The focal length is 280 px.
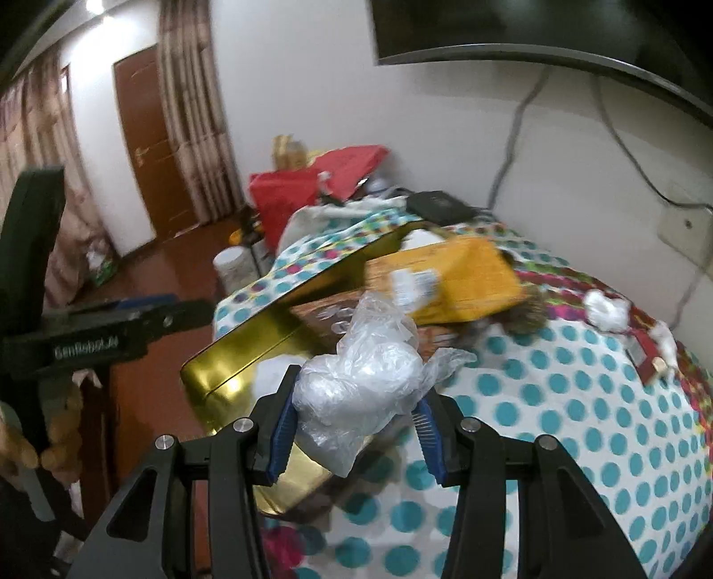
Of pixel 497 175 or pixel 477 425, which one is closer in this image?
pixel 477 425

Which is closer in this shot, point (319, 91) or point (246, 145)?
point (319, 91)

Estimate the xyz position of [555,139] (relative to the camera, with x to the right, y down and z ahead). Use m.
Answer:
(0.297, -0.242, 0.271)

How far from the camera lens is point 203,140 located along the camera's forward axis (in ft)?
6.14

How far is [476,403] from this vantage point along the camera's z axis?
20.6 centimetres

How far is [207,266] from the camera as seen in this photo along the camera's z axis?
1692 millimetres

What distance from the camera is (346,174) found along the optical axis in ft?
1.87

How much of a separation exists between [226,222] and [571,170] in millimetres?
2570

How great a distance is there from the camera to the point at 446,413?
0.08 meters

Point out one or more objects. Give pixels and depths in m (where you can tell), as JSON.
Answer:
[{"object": "cloth", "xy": [557, 401], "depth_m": 0.188}, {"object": "small red box", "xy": [646, 352]}, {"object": "crumpled clear plastic bag", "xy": [363, 379]}]

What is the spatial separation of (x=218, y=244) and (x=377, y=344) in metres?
2.17

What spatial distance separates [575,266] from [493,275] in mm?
287

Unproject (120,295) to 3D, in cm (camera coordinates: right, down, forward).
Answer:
(-190.1, -5.8, 160.6)

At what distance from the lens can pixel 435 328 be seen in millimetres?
216

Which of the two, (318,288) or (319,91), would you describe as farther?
(319,91)

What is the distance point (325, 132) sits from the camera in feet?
2.51

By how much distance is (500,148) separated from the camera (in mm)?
363

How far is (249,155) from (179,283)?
1.03 meters
